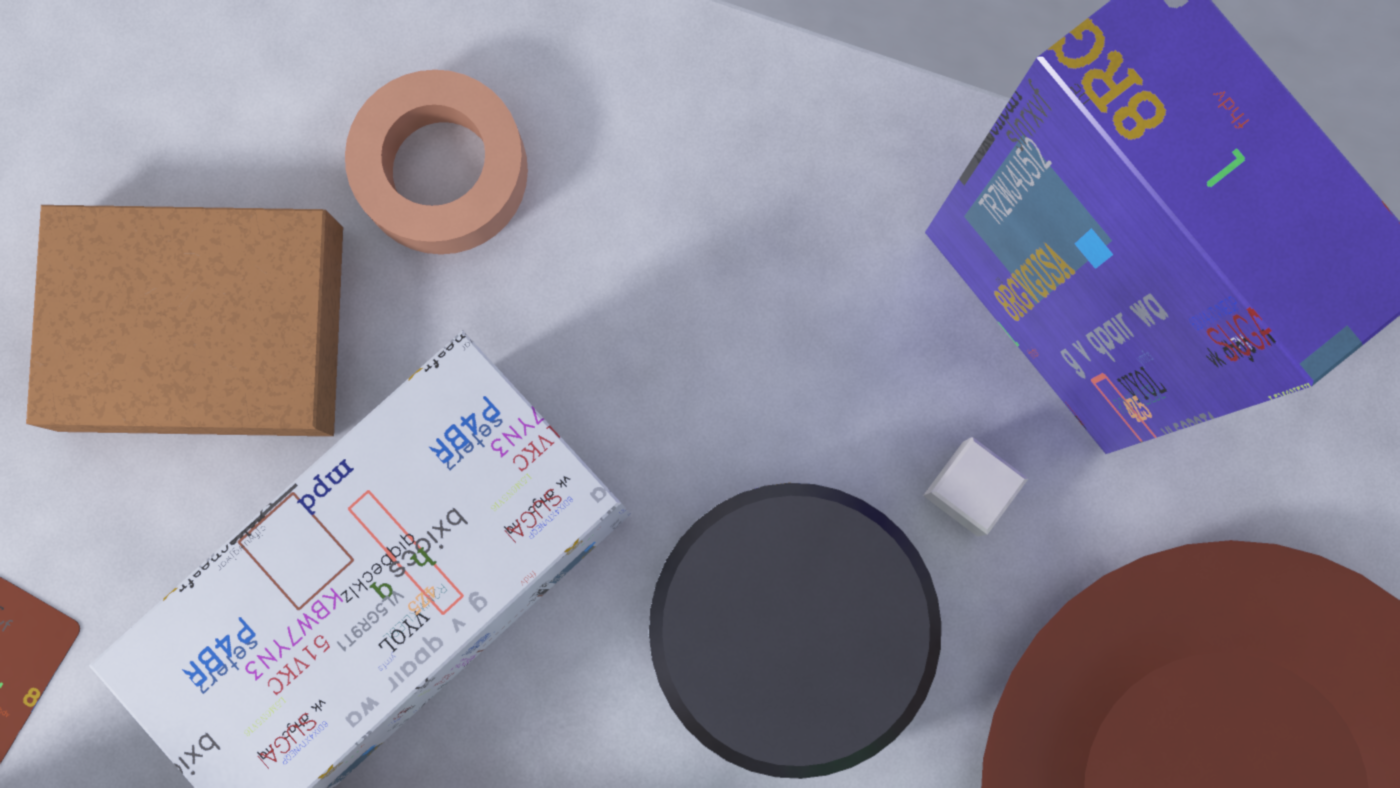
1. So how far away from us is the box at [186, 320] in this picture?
48.1cm
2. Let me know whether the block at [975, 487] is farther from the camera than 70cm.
no
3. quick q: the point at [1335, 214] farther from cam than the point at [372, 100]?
no
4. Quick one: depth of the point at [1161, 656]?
49.0cm
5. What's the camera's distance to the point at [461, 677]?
49.4cm
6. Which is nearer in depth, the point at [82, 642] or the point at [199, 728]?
the point at [199, 728]
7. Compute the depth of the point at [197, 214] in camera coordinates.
48.5cm
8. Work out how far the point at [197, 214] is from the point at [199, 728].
15.6cm
